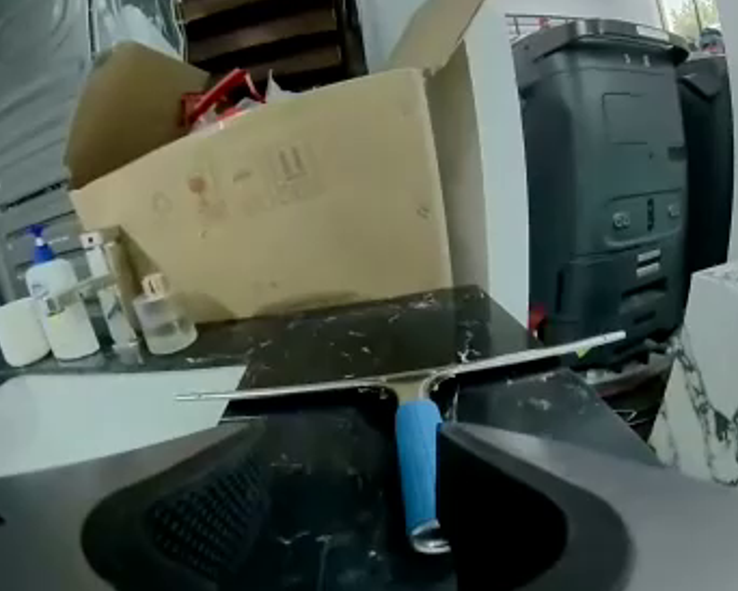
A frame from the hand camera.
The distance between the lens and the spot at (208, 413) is 27.0 centimetres.
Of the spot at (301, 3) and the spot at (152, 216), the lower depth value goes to the spot at (152, 216).
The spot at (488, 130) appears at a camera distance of 58.3 centimetres.
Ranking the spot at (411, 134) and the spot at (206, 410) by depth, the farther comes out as the spot at (411, 134).
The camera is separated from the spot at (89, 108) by 32.7 centimetres.
